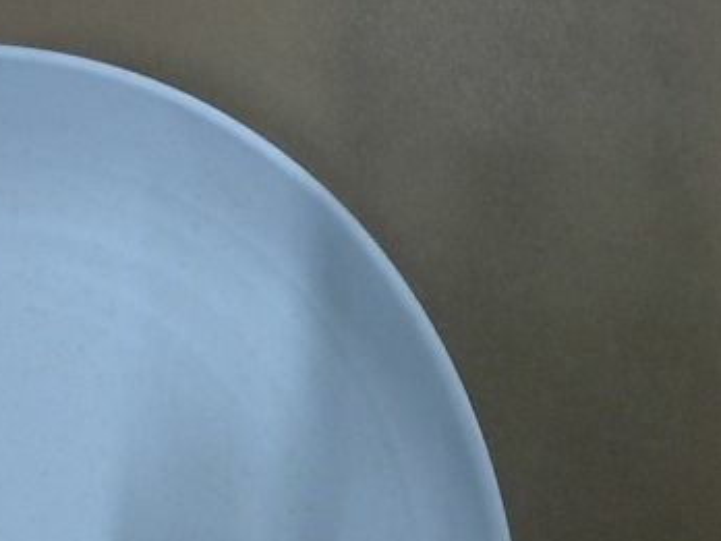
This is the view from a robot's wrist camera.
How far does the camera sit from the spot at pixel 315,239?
About 18.5 cm.

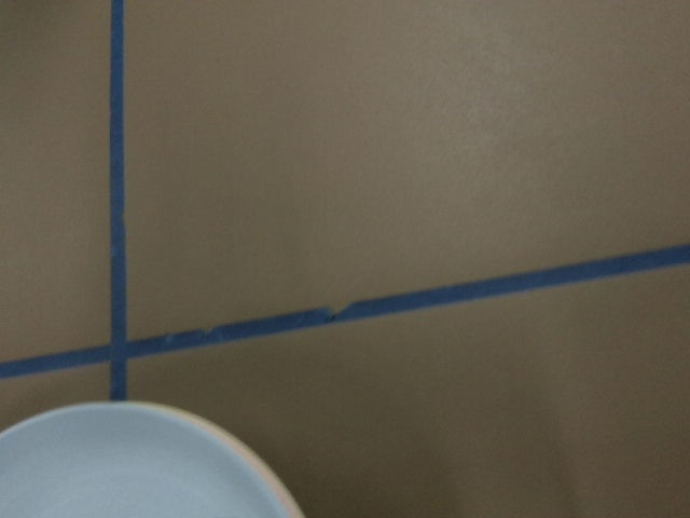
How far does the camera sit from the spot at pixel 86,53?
About 36.4 cm.

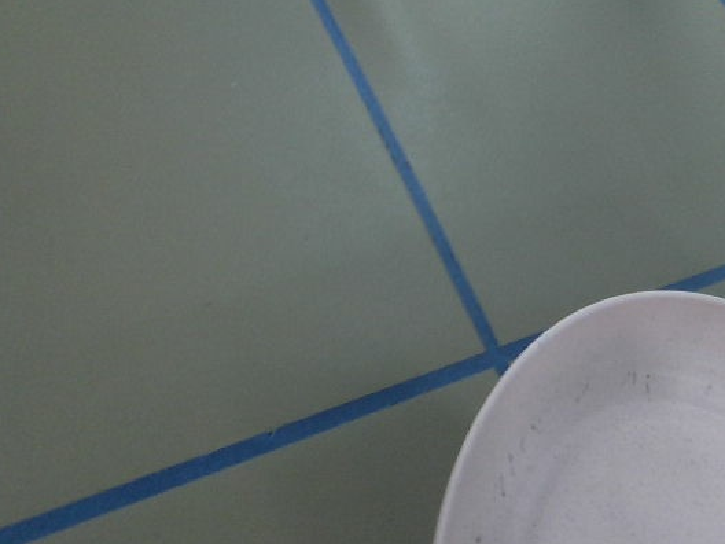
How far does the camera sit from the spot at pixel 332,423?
About 32.6 cm.

